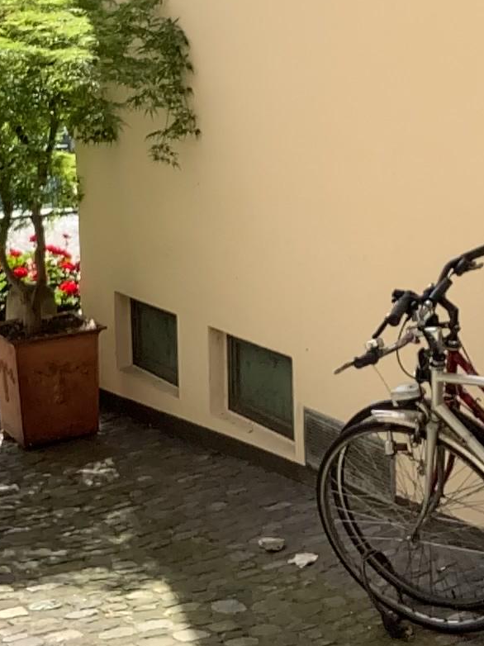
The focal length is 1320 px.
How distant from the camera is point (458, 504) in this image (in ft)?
15.0

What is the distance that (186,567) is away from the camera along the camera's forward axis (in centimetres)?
461

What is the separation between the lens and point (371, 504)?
4.70 meters

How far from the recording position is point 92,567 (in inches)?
183

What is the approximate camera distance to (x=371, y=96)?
4.69 m

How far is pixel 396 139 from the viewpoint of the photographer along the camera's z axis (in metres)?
4.60

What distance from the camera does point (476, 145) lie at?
427 centimetres
